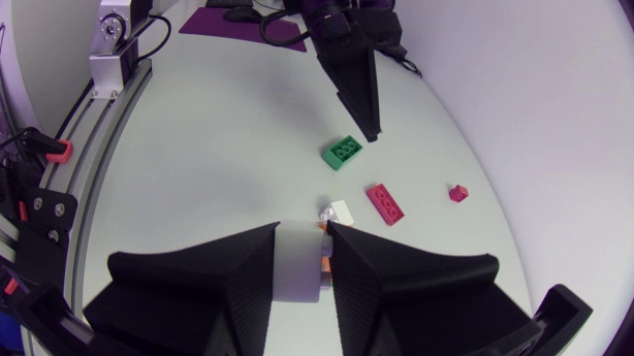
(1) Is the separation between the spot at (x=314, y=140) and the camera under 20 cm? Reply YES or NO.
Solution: NO
